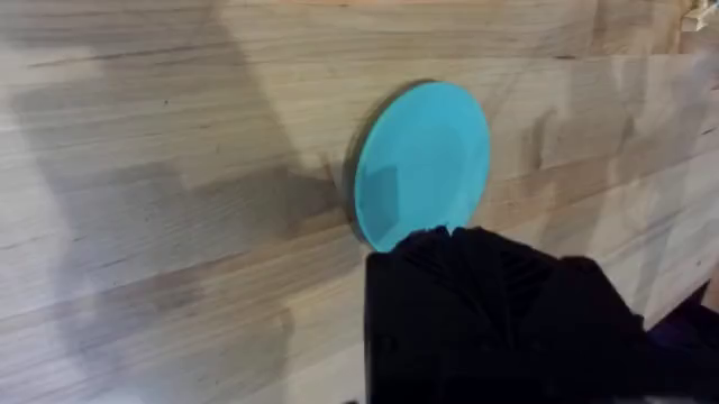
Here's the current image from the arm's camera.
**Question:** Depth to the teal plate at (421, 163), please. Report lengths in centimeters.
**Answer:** 25.8 cm.

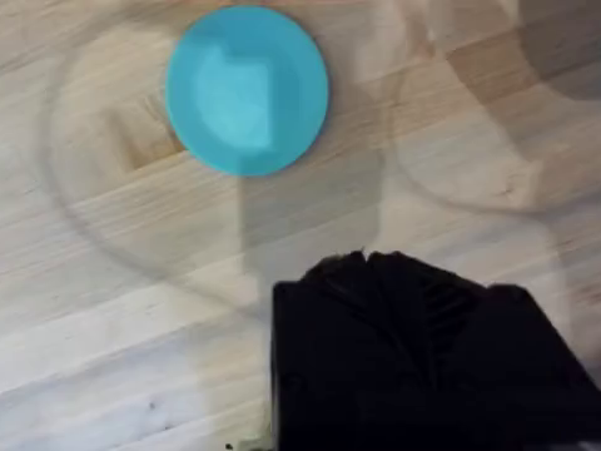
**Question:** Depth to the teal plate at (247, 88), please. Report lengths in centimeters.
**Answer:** 32.3 cm.

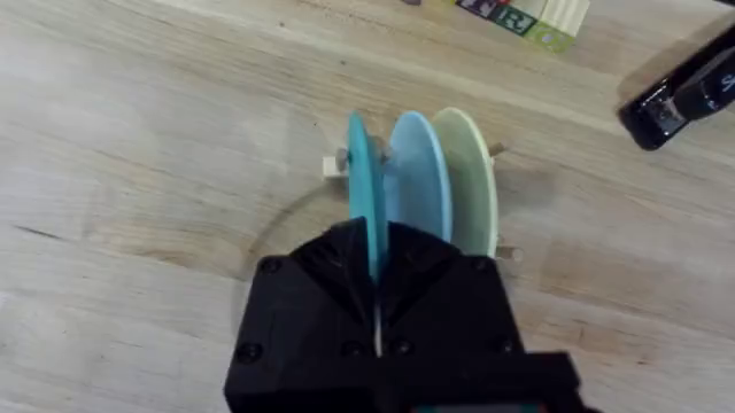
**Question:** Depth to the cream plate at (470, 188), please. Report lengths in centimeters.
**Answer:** 22.2 cm.

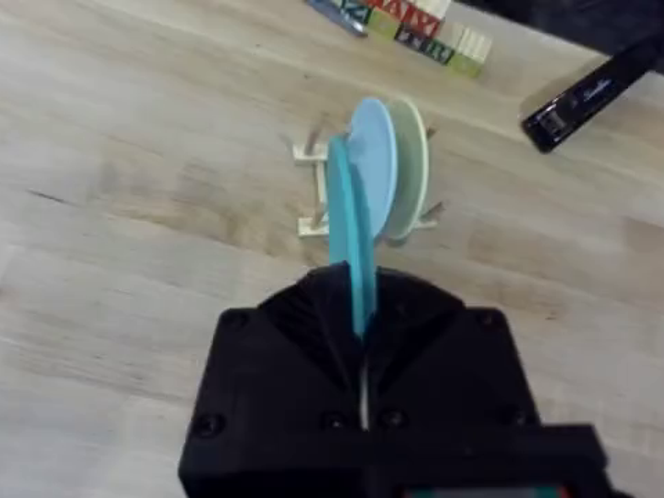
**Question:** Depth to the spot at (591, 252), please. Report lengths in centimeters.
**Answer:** 49.3 cm.

